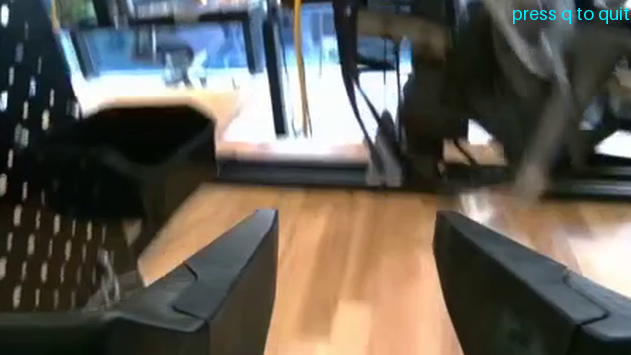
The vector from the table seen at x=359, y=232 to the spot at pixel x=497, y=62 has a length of 43.4 cm.
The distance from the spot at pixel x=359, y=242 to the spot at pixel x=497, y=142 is 41.2 cm.
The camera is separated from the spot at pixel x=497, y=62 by 20.5 cm.
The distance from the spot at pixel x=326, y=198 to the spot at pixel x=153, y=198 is 43.1 cm.
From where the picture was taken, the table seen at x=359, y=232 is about 62.0 cm away.
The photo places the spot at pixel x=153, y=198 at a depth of 28.6 cm.
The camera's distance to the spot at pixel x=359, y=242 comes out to 60.2 cm.
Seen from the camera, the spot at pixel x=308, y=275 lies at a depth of 55.6 cm.
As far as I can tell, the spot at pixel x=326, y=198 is 70.0 cm from the camera.
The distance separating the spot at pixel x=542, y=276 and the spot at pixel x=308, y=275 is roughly 49.7 cm.
